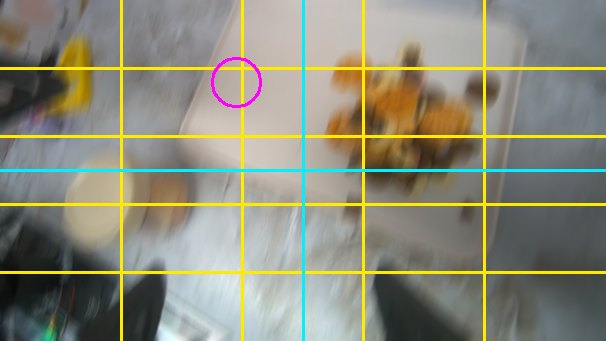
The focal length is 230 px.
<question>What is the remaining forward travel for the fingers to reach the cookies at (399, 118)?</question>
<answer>0.177 m</answer>
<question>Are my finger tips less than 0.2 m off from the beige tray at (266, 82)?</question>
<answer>No</answer>
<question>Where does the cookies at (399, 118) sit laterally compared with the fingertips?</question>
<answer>0.139 m right</answer>
